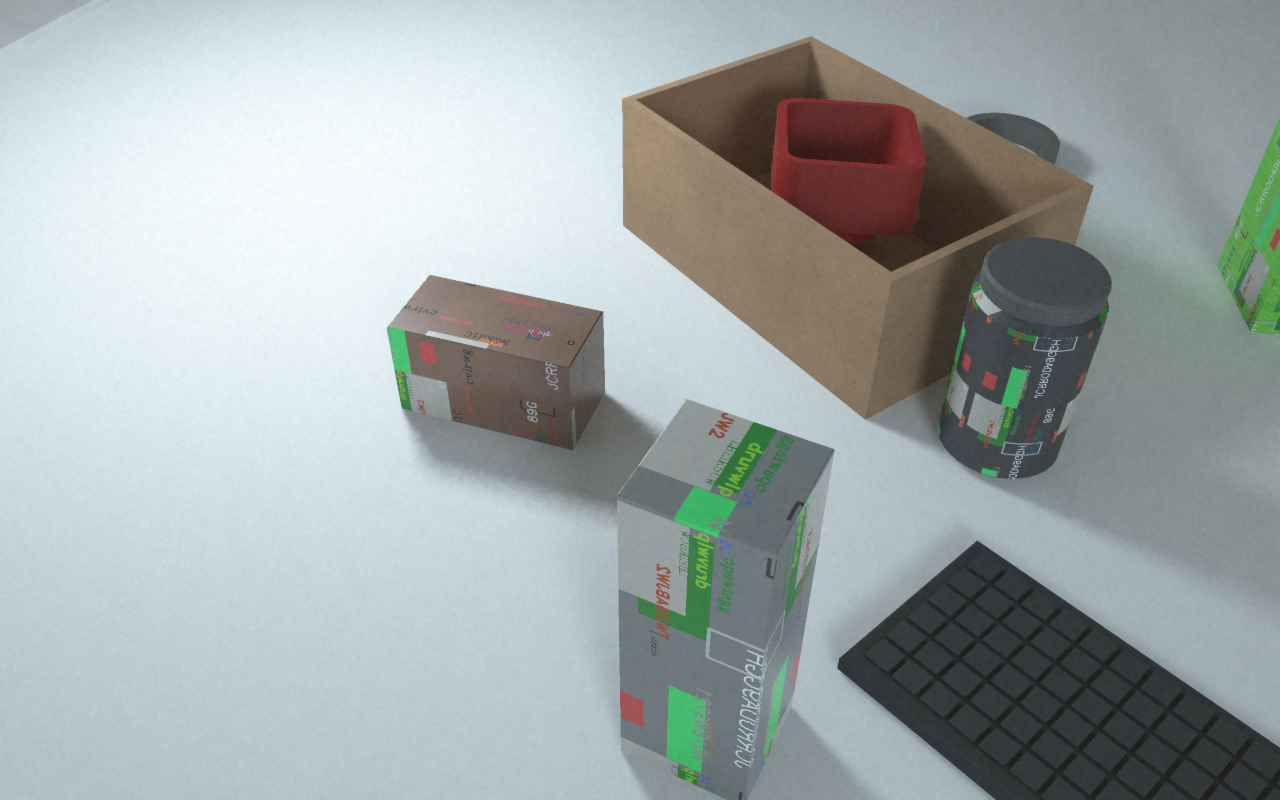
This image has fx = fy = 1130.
Operator: Where along the depth axis is the spot at pixel 952,257, counting from the camera in meters? A rough figure will do.
Robot: 0.74 m
Operator: Depth estimate for the jar at pixel 1023,356, please. Use meters. A rough figure will do.
Robot: 0.68 m
Operator: Is it the box at pixel 715,593 or the bin at pixel 849,184 that's farther from the camera?
Robot: the bin
Operator: Say the depth of the spot at pixel 1248,326. Use meters. A rough figure will do.
Robot: 0.87 m
Operator: Kindly provide the distance between the jar at pixel 1023,356 and the box at pixel 715,593. Use meters. A rough figure will do.
Robot: 0.30 m
Operator: Can you tell how far the spot at pixel 911,248 is from the camera in meters? A rough figure will do.
Robot: 0.95 m
